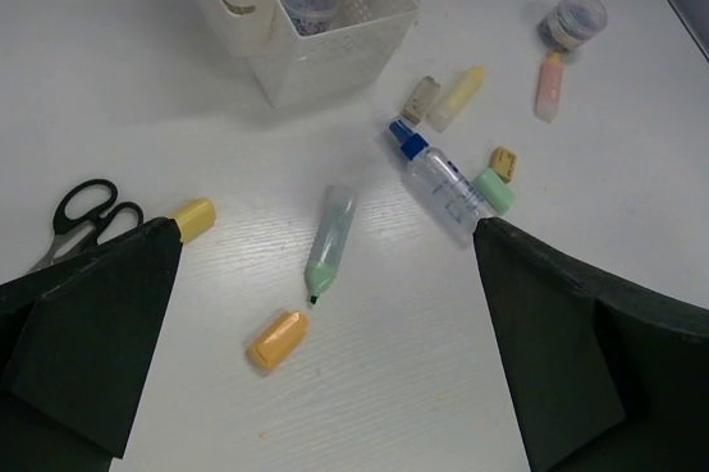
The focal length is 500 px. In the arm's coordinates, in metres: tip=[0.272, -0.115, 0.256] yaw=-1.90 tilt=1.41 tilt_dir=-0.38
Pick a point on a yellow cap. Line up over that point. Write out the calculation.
Yellow cap: pixel (286, 331)
Going straight down, the gripper lands at: (238, 357)
Gap right in the picture ≈ 0.031 m
Gap up in the picture ≈ 0.016 m
Picture right, in the arm's axes = (cos(yaw), sin(yaw)) = (cos(-1.90), sin(-1.90)) = (-0.323, -0.946)
Picture up, in the arm's axes = (-sin(yaw), cos(yaw)) = (0.946, -0.323)
Move = gap right × picture right + gap up × picture up = 0.031 × (-0.323, -0.946) + 0.016 × (0.946, -0.323) = (0.005, -0.034) m
Goal = tip + move = (0.272, -0.115) + (0.005, -0.034) = (0.277, -0.149) m
Distance to move = √(0.005² + (-0.034)²) = 0.034 m
Lined up before the move (within 0.02 m)? 0.034 ≥ 0.02, so no
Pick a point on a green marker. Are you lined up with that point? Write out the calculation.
Green marker: pixel (339, 204)
Going straight down, the gripper lands at: (238, 357)
Gap right in the picture ≈ 0.072 m
Gap up in the picture ≈ 0.124 m
Picture right, in the arm's axes = (cos(yaw), sin(yaw)) = (cos(-1.90), sin(-1.90)) = (-0.323, -0.946)
Picture up, in the arm's axes = (-sin(yaw), cos(yaw)) = (0.946, -0.323)
Move = gap right × picture right + gap up × picture up = 0.072 × (-0.323, -0.946) + 0.124 × (0.946, -0.323) = (0.094, -0.108) m
Goal = tip + move = (0.272, -0.115) + (0.094, -0.108) = (0.366, -0.223) m
Distance to move = √(0.094² + (-0.108)²) = 0.143 m
Lined up (within 0.02 m)? 0.143 ≥ 0.02, so no
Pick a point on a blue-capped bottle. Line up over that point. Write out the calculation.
Blue-capped bottle: pixel (437, 183)
Going straight down, the gripper lands at: (238, 357)
Gap right in the picture ≈ 0.160 m
Gap up in the picture ≈ 0.152 m
Picture right, in the arm's axes = (cos(yaw), sin(yaw)) = (cos(-1.90), sin(-1.90)) = (-0.323, -0.946)
Picture up, in the arm's axes = (-sin(yaw), cos(yaw)) = (0.946, -0.323)
Move = gap right × picture right + gap up × picture up = 0.160 × (-0.323, -0.946) + 0.152 × (0.946, -0.323) = (0.092, -0.200) m
Goal = tip + move = (0.272, -0.115) + (0.092, -0.200) = (0.364, -0.315) m
Distance to move = √(0.092² + (-0.200)²) = 0.220 m
Lined up before the move (within 0.02 m)? 0.220 ≥ 0.02, so no
